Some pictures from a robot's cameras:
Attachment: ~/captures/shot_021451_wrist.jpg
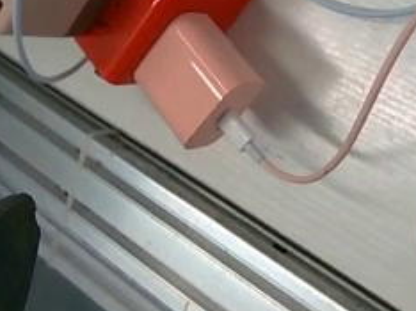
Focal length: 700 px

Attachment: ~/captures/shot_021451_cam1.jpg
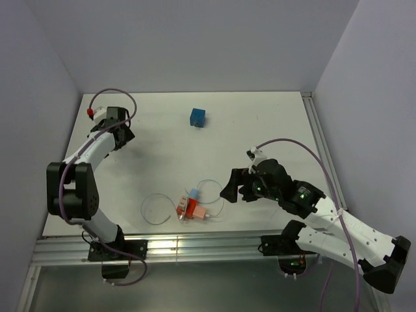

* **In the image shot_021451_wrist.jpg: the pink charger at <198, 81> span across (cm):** 4.2
